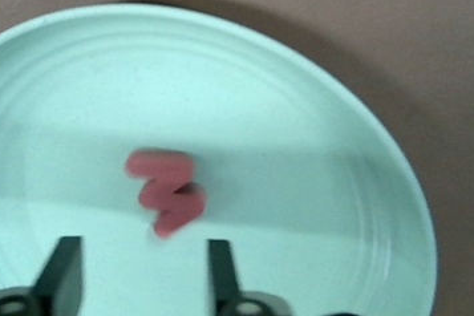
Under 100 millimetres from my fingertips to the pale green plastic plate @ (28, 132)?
yes

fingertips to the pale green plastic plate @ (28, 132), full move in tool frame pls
left: 48 millimetres, then up: 41 millimetres, then forward: 45 millimetres

